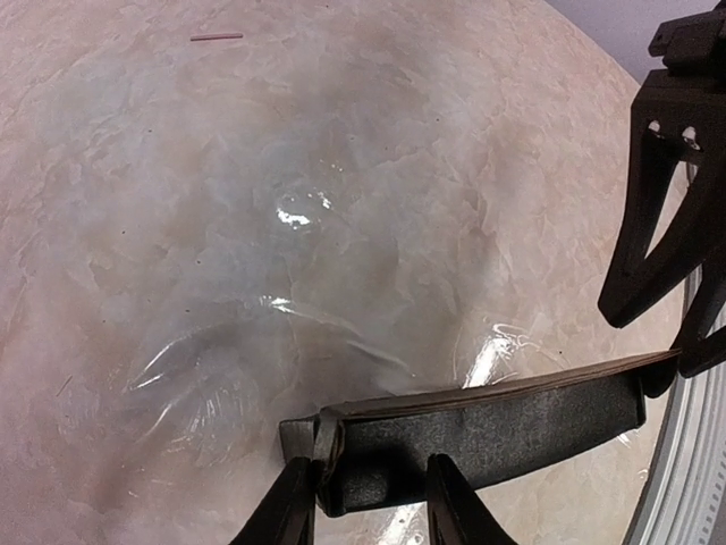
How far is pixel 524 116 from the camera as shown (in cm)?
28.3

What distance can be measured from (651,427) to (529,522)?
0.433 ft

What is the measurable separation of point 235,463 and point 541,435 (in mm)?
124

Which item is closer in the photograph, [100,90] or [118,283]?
[118,283]

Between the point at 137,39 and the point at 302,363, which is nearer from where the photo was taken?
the point at 302,363

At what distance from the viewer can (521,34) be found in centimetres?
33.3

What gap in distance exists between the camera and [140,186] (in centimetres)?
17.9

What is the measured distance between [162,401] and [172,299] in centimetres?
4.6

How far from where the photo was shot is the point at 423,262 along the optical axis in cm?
21.2

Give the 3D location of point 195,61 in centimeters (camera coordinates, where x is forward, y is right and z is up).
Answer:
(21.2, -10.5, 13.2)

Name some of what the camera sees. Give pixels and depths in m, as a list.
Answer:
- paper box (512, 432): 0.107 m

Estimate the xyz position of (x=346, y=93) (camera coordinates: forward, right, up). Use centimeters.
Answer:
(23.5, -1.1, 11.3)

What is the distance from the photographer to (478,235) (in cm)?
22.9

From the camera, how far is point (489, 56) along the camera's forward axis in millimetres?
298

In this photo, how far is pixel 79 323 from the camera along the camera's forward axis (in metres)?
0.151

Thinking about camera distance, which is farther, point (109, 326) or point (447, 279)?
point (447, 279)

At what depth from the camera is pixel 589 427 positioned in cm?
11.6

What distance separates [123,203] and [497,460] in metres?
0.195
